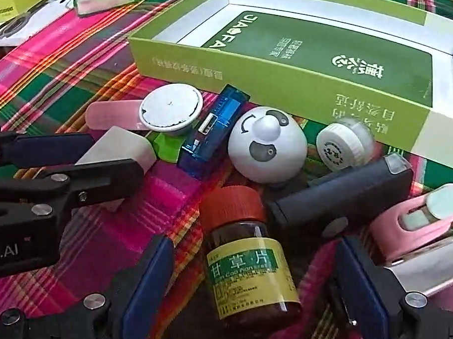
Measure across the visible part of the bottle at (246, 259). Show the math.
Real size ≈ 2.8 cm
Edge pixels: (206, 272), (281, 248)
Size in the image = √((281 − 206)² + (272 − 248)²) = 79 px
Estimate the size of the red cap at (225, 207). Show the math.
Real size ≈ 2.5 cm
Edge pixels: (199, 213), (261, 200)
Size in the image = √((261 − 199)² + (213 − 200)²) = 63 px
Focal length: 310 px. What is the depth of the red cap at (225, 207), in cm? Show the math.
Depth = focal length × real size / size in the image = 310 × 2.5 / 63 = 12.3 cm
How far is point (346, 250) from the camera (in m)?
0.103
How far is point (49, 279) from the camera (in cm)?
12.3
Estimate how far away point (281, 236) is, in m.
0.113
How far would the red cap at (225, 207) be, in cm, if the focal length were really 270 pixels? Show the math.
Depth = focal length × real size / size in the image = 270 × 2.5 / 63 = 10.7 cm
